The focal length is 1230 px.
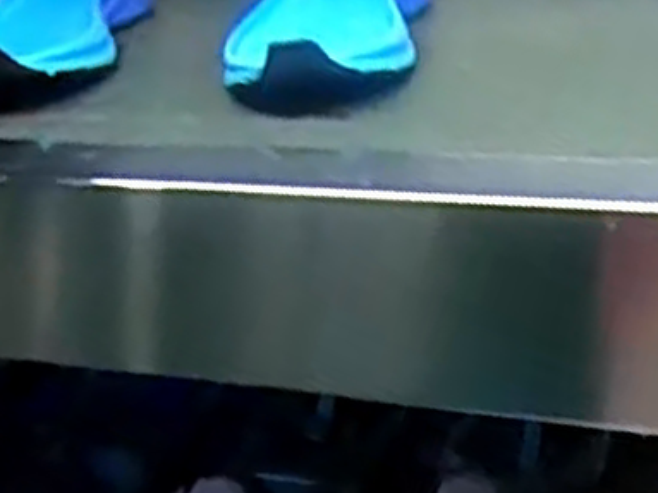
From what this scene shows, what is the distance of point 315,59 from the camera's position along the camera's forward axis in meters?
0.550

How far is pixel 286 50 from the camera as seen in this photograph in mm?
549

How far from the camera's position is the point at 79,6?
2.381 feet

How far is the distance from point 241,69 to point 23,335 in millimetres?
176

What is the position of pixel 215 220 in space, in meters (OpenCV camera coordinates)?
(-0.066, -0.015, 0.719)

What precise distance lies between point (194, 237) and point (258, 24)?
146 mm

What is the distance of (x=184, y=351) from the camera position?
75.9cm

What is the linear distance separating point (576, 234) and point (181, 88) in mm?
385

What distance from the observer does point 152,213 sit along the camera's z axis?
26.92 inches

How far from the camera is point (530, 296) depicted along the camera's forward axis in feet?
3.231

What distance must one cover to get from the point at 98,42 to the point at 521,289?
17.06 inches

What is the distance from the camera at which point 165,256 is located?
704 mm

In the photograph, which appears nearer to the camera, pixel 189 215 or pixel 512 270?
pixel 189 215

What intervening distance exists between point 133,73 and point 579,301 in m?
0.436

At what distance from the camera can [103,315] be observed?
66.8 centimetres

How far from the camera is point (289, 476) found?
3.652 feet

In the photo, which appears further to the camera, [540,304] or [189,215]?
[540,304]

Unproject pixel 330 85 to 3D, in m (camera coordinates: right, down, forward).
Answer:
(0.001, -0.072, 0.558)

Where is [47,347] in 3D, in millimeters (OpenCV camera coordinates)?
(-146, 53, 636)
